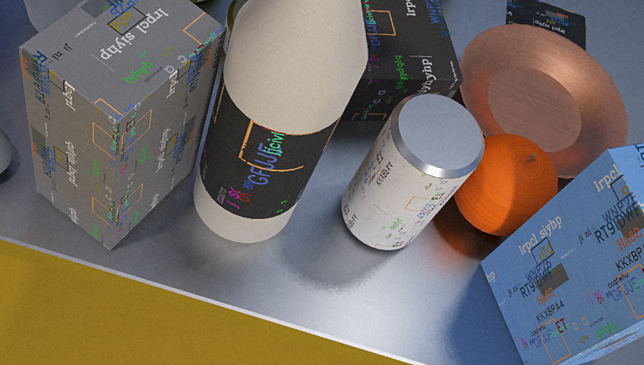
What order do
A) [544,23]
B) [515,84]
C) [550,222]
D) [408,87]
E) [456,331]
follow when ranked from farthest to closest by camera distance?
[544,23] > [515,84] > [408,87] > [456,331] > [550,222]

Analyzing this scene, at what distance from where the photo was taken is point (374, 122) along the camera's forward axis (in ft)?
2.09

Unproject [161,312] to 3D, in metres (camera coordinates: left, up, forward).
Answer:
(0.308, -0.250, 1.455)

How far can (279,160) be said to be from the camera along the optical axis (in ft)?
1.49

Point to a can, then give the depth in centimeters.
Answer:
[411,170], 48.4 centimeters

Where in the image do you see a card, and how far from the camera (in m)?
(547,19), 0.756 m

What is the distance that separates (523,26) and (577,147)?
0.13 meters

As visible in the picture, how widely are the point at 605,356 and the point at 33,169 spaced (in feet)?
1.48

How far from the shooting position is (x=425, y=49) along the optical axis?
61.2 cm

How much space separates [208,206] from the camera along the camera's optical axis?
20.92 inches

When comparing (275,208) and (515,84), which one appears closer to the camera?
(275,208)

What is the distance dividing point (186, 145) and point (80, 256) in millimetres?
105

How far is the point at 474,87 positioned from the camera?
0.67 metres

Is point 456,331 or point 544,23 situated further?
point 544,23

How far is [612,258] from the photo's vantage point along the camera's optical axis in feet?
1.51

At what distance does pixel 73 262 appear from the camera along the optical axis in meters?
0.52

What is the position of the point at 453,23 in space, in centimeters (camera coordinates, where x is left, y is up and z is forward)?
(-12.5, 15.1, 72.0)

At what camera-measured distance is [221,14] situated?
0.65 metres

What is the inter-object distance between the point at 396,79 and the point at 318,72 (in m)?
0.21
